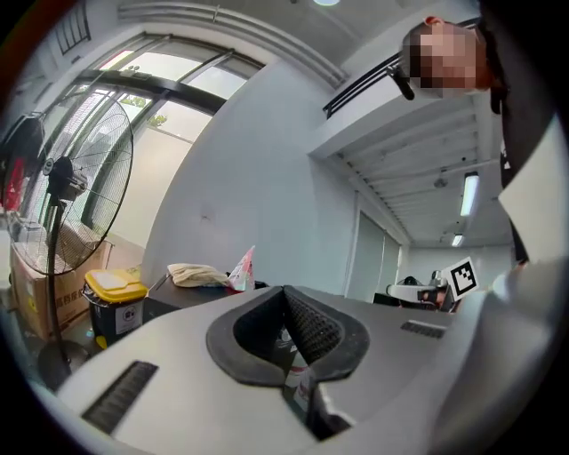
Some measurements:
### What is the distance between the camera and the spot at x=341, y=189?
Approx. 188.6cm.

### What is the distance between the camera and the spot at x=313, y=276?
Approx. 149.4cm.

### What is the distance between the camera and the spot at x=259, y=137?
Approx. 127.5cm.

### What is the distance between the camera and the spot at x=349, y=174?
Approx. 185.8cm.

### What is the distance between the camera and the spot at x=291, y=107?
Approx. 153.6cm.

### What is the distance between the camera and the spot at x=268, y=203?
Approx. 128.1cm.

